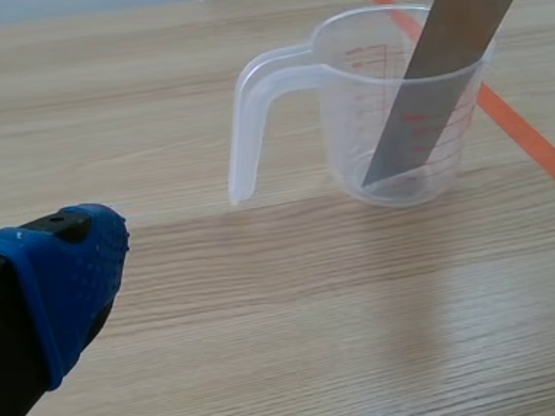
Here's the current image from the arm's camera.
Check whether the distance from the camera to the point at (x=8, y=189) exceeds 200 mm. Yes.
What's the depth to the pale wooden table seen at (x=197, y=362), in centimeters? Approximately 25.3 cm.
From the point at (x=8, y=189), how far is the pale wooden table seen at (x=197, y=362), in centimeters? Approximately 20.1 cm.
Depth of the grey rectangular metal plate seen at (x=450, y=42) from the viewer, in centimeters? Approximately 26.5 cm.
